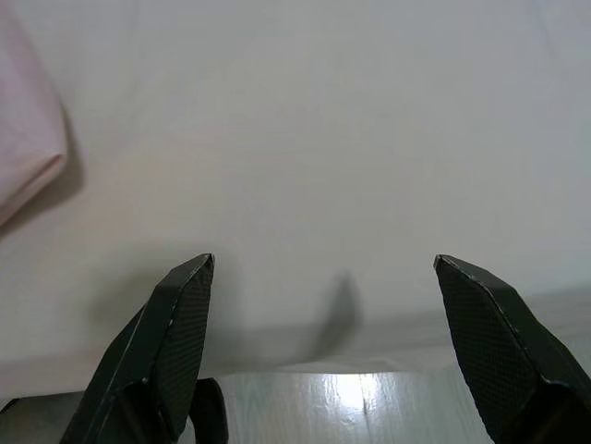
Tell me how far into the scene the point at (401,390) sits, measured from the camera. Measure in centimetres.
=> Close to 59.7cm.
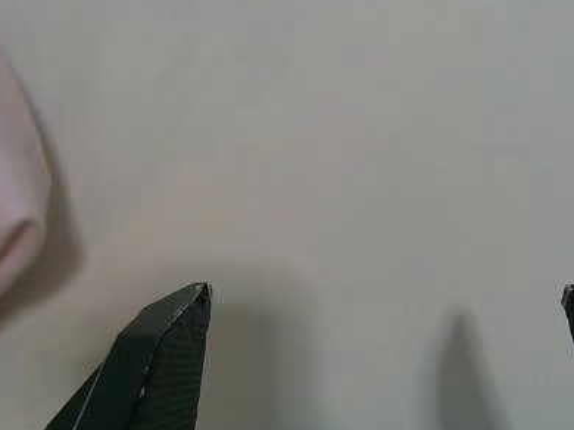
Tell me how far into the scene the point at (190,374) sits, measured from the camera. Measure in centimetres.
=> Close to 9.6cm.
